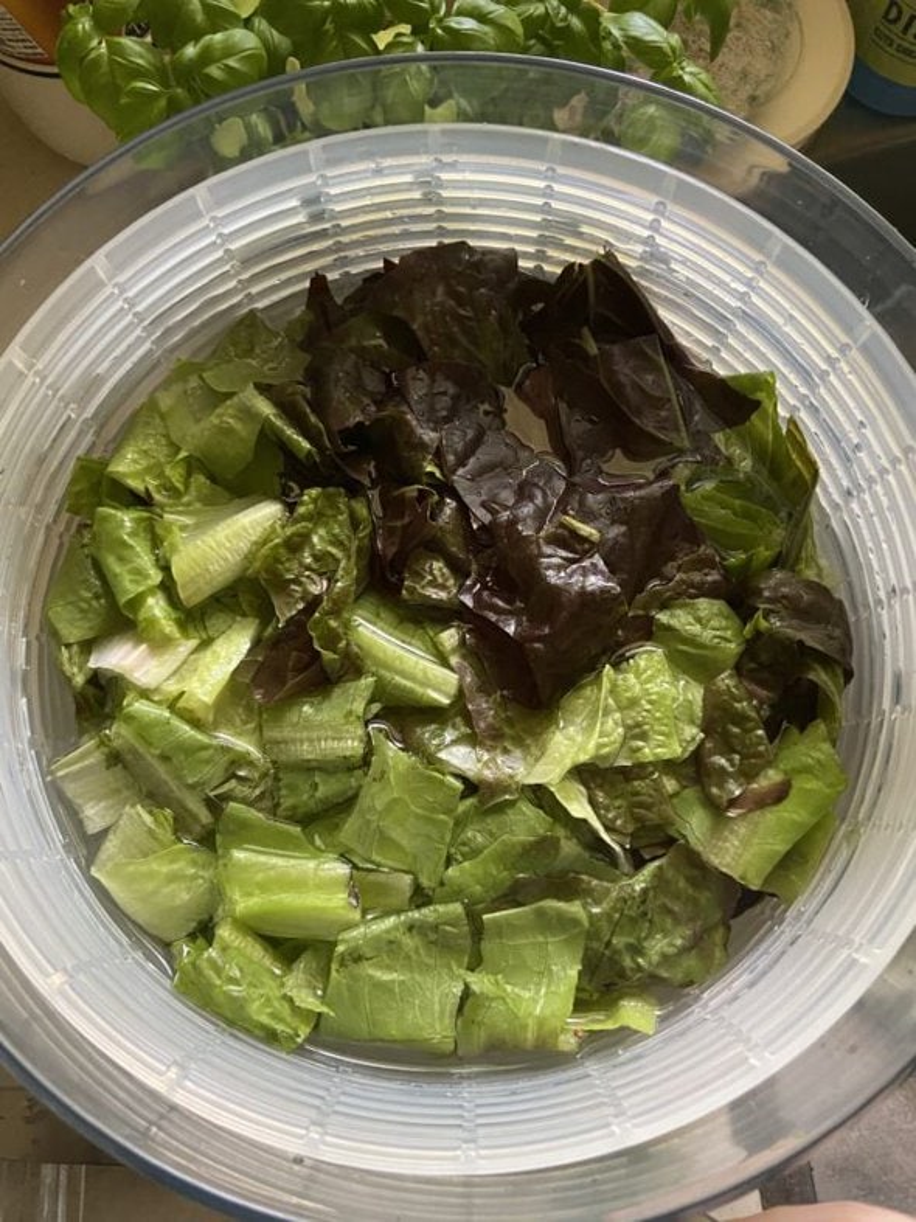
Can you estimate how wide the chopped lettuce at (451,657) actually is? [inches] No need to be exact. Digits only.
8
